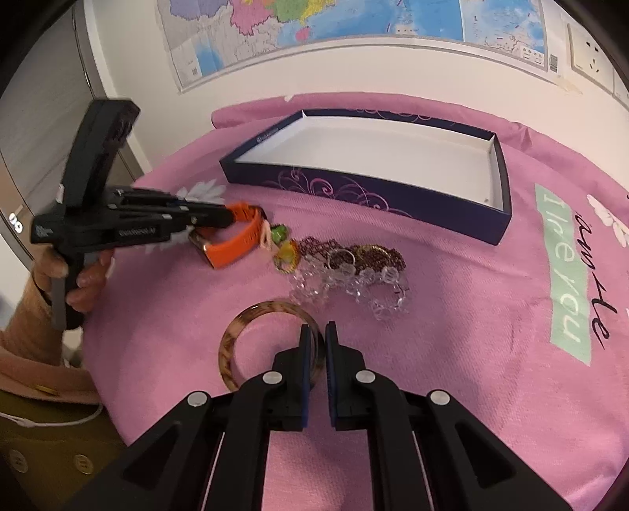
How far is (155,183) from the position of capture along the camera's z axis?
0.346 metres

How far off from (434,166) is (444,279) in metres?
0.149

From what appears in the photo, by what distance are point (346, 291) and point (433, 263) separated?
2.43 inches

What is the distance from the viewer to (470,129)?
0.718 ft

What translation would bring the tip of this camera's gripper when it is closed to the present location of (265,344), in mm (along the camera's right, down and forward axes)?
(-30, 6, 4)

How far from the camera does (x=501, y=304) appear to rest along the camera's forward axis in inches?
4.62

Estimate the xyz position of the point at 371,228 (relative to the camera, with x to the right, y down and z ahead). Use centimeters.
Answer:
(4.2, -3.3, 17.7)

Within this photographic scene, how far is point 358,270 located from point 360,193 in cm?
7.1

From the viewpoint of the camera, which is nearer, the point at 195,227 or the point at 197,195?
the point at 195,227

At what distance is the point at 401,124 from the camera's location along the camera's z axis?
268 millimetres

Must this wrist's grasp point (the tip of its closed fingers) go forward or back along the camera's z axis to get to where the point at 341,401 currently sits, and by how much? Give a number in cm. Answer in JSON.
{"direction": "back", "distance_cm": 5.8}

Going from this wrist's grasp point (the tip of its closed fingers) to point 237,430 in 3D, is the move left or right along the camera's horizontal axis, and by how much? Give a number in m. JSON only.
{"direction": "left", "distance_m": 0.022}

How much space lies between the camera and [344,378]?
81mm

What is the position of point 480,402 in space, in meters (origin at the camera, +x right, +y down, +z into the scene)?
(0.084, 0.067, 0.088)

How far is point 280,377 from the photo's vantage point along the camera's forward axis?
7.8cm

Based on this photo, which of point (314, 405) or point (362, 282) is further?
point (362, 282)

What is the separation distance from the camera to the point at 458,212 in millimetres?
146

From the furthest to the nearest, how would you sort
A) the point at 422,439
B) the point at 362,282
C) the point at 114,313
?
the point at 114,313 → the point at 362,282 → the point at 422,439

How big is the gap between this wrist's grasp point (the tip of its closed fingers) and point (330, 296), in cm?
2.9

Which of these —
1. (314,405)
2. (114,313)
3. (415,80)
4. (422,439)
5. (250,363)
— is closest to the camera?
(422,439)

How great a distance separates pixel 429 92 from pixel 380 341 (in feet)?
1.251

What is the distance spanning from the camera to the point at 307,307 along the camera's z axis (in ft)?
0.475

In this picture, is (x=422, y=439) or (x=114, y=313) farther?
(x=114, y=313)

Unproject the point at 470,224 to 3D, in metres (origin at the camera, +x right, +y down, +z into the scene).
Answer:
(0.112, -0.034, 0.146)

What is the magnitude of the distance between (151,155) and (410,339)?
4.753 ft

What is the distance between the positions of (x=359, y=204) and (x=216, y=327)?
0.146m

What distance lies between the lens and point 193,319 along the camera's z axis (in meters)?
0.152
